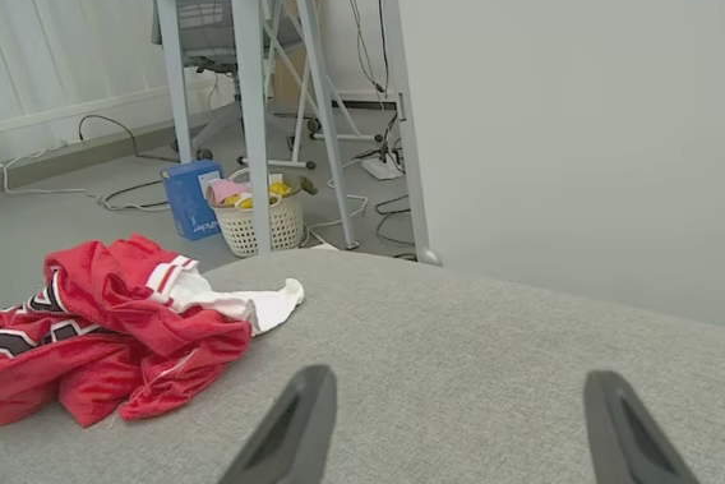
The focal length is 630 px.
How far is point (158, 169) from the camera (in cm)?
257.3
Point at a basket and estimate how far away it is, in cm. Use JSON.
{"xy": [289, 230], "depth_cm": 159.5}
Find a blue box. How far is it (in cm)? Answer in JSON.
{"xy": [186, 179], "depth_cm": 170.7}
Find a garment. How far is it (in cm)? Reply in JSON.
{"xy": [124, 339], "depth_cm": 38.6}
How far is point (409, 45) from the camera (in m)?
0.750
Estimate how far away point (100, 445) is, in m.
0.359
